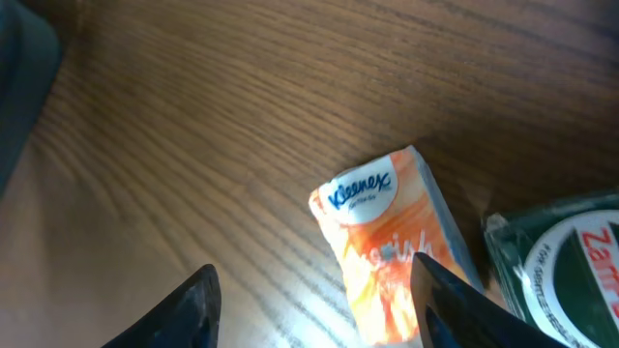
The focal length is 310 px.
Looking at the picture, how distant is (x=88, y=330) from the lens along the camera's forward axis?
24.0 cm

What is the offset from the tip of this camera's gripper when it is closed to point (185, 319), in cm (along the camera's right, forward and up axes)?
(-2.6, -2.8, 0.3)

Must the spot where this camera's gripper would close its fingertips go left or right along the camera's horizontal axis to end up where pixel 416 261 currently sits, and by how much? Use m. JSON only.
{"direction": "right", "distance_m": 0.030}

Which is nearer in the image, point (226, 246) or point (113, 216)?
point (226, 246)

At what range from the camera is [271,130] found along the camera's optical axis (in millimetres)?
190

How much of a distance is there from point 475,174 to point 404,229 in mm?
49

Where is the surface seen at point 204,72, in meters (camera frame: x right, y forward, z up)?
(-0.070, 0.214, 0.068)

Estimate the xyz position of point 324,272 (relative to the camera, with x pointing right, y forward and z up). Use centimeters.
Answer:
(1.0, 17.1, -5.4)

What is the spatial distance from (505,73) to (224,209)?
169 mm

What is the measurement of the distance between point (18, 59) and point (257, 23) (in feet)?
0.682

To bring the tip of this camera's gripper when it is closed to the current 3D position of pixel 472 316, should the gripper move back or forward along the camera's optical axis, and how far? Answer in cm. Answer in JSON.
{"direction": "back", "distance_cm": 3.5}

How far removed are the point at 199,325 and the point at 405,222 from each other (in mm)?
86

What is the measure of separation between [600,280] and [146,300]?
24.7 centimetres

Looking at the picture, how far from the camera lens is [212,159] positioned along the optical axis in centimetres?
20.6

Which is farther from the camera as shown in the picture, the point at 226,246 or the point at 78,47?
the point at 78,47

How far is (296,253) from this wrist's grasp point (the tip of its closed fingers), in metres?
0.084

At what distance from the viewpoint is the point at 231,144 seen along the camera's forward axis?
20.1 cm

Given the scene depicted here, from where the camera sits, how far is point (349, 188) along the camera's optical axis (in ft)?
0.459

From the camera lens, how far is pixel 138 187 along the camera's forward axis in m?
0.230

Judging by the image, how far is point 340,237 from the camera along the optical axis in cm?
14.0

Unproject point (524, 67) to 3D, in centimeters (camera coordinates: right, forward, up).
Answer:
(10.0, 14.2, 4.8)

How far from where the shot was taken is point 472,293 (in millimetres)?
67

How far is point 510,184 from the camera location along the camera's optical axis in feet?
0.461

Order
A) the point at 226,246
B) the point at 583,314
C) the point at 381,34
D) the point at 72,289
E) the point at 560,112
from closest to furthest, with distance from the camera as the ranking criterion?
1. the point at 583,314
2. the point at 560,112
3. the point at 381,34
4. the point at 226,246
5. the point at 72,289

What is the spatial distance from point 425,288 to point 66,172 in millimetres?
301

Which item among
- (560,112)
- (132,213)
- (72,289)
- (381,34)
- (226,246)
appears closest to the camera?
(560,112)
